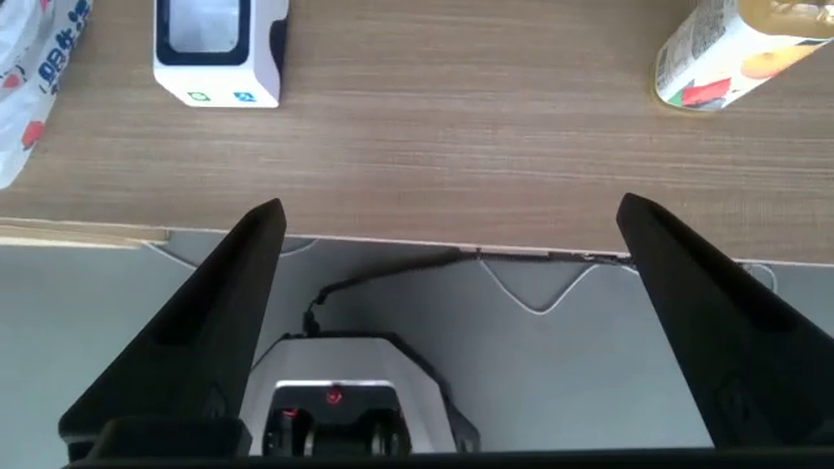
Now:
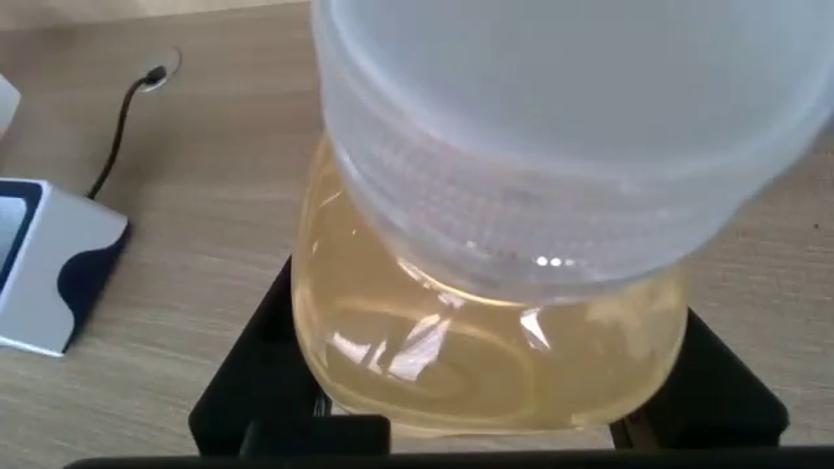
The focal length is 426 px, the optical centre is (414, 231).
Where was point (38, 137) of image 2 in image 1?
out of view
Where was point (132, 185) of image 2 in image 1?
out of view
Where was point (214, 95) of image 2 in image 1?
out of view
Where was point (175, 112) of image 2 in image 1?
out of view
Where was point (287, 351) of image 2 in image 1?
on the gripper
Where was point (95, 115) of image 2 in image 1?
out of view
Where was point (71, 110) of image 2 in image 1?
out of view
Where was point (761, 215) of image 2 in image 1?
out of view
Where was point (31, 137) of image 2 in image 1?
out of view
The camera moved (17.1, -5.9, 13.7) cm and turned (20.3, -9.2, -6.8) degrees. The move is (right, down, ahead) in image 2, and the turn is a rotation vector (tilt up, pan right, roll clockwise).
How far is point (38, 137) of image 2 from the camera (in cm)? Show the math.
Match in image 1: out of view, so can't triangulate
Estimated depth ≈ 42.8 cm
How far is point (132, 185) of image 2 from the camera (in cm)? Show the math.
Match in image 1: out of view, so can't triangulate
Estimated depth ≈ 36.3 cm
